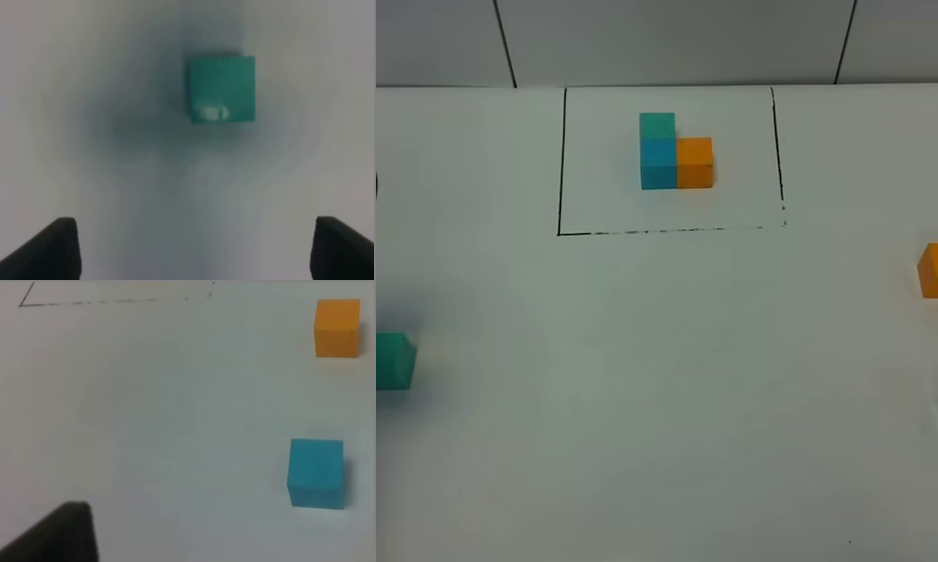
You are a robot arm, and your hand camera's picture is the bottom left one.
The sideways correction needed to align the end effector with the blue cube near (x=316, y=472) is 52 mm to the right.
From the look of it, the blue cube near (x=316, y=472) is 353 mm from the camera.
The left/right displacement of the orange cube near (x=338, y=327) relative to the tool tip is 85 mm to the right.
